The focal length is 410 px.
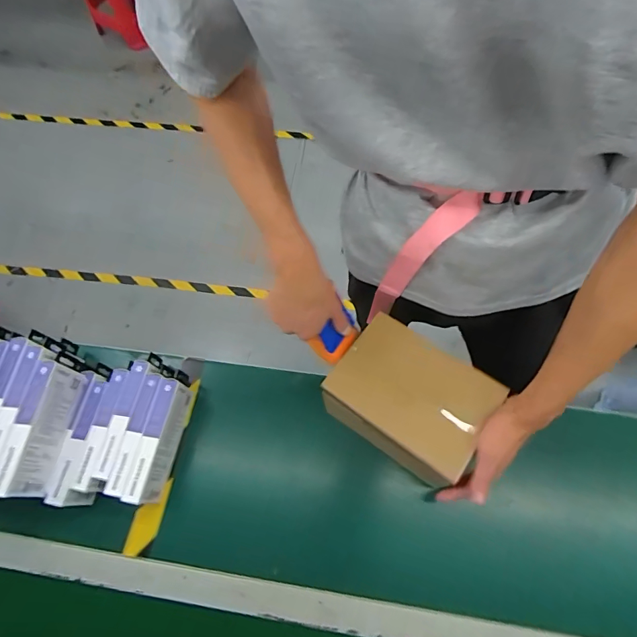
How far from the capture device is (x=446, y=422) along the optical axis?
1.658 ft

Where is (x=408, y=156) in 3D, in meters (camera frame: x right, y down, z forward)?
(0.076, -0.135, 0.325)

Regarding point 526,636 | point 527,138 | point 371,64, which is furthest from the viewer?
point 526,636

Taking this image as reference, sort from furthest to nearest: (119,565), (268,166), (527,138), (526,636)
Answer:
(119,565) → (526,636) → (268,166) → (527,138)

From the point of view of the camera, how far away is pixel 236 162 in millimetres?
429

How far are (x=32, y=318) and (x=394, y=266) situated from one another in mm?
1650

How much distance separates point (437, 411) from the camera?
0.513m

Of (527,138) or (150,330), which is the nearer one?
(527,138)

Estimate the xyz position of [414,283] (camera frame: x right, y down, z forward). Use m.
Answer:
(0.125, -0.045, 0.513)

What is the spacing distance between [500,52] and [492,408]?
0.393m

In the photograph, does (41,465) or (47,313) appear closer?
(41,465)

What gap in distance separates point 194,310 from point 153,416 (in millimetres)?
1242

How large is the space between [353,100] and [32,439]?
593mm

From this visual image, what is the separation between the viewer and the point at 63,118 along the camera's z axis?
6.944 feet

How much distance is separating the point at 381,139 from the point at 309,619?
2.035ft

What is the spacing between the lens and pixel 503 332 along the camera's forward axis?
25.00 inches

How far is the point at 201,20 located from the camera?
0.308 m

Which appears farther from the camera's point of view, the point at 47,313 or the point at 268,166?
the point at 47,313

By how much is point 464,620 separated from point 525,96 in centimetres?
63.7

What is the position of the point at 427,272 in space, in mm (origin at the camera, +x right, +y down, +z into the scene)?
(132, -56, 480)

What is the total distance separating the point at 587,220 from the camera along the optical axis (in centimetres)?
42.6

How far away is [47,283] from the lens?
5.667 ft

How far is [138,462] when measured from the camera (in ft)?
1.995
